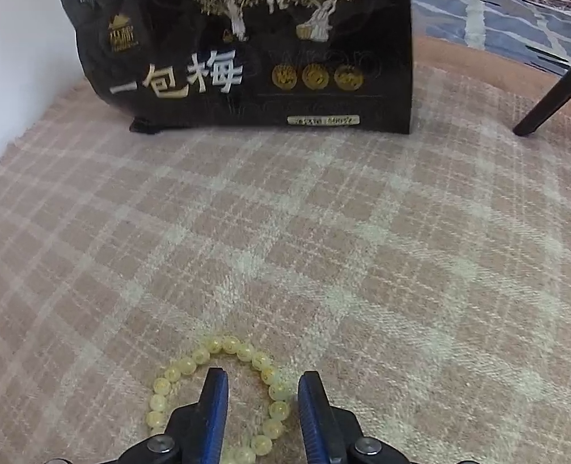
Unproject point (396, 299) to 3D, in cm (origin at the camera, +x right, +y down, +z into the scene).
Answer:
(4.9, 2.8, 14.5)

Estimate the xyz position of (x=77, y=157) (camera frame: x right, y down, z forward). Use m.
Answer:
(-0.183, -0.074, 0.270)

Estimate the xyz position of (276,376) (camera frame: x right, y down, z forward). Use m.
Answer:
(-0.003, 0.057, 0.129)

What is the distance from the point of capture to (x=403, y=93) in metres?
0.189

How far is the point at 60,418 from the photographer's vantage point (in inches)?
5.06

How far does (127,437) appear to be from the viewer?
0.121 m

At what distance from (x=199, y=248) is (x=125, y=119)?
0.637ft

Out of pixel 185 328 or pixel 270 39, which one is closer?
pixel 185 328

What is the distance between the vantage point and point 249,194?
0.198 m

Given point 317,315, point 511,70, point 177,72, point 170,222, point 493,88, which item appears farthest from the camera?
point 511,70

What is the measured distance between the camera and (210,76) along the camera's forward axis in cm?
21.7

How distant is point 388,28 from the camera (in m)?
0.162

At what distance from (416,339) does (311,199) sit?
0.303ft

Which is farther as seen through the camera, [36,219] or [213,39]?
[36,219]

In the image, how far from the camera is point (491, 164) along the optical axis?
190 mm

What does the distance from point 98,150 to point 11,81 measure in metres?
0.232

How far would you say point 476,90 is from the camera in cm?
24.5

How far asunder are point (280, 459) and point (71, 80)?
0.516m

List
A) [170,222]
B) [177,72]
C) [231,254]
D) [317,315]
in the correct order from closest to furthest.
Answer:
[317,315]
[231,254]
[170,222]
[177,72]

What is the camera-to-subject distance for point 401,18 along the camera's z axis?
15.6 centimetres

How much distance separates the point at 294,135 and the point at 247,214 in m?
0.072

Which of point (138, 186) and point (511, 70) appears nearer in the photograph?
point (138, 186)

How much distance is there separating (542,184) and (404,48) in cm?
11.7
